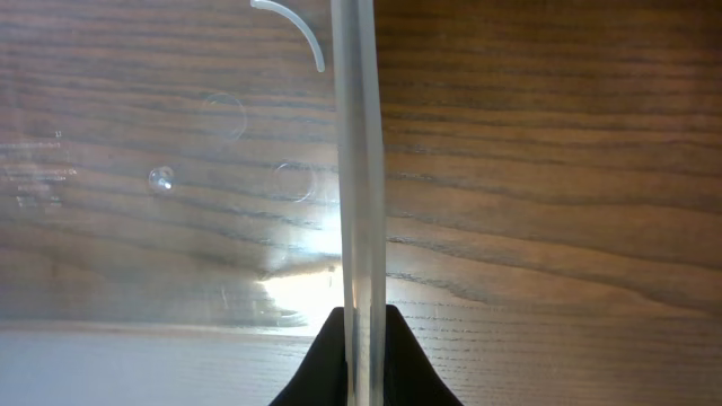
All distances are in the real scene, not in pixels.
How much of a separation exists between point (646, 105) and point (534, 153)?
4.7 centimetres

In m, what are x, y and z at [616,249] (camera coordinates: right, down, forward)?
(0.117, 0.022, 0.164)

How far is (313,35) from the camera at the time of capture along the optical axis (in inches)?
5.86

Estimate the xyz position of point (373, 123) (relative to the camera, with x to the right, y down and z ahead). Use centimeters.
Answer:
(0.7, -3.3, 15.7)

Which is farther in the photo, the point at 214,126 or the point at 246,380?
the point at 246,380

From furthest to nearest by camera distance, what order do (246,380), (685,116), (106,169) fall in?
(246,380) > (106,169) > (685,116)

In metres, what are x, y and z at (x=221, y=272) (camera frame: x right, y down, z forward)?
(-0.067, 0.035, 0.180)

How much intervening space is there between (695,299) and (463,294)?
4.16 inches

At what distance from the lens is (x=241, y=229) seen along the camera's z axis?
0.174 m

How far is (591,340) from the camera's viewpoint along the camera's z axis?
176 mm

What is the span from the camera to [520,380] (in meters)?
0.186

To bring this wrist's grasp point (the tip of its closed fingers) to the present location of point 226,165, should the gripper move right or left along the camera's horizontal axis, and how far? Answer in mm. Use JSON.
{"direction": "left", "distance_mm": 59}

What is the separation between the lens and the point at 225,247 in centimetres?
17.7

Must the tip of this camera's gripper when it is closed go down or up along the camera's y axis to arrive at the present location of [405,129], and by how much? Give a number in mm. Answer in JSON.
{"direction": "up", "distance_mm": 66}

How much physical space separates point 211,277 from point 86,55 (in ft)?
0.373

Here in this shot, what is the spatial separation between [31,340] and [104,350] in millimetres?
41

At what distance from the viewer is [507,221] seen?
16.4 centimetres

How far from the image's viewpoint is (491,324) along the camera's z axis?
17.8 centimetres

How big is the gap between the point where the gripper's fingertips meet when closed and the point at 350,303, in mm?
89

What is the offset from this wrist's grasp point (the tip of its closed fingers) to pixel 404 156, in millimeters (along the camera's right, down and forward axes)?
(21, -54, 65)

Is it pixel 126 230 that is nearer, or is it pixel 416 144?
pixel 416 144

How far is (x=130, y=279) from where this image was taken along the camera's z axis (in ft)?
0.607

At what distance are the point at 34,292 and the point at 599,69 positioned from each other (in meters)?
0.290

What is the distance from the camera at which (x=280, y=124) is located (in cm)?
15.9

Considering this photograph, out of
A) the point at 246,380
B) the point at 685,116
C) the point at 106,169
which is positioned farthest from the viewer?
the point at 246,380

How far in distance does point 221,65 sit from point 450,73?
96mm

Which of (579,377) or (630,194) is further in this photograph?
(579,377)
